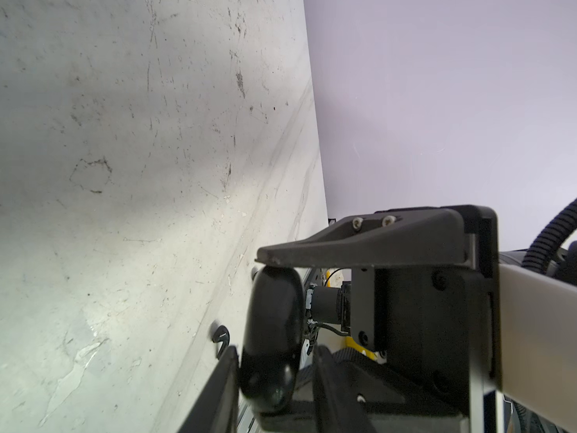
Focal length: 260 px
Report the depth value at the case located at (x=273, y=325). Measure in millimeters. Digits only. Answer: 89
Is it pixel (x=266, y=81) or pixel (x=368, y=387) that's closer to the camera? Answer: pixel (x=368, y=387)
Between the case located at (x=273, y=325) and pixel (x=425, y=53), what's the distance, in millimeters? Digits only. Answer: 684
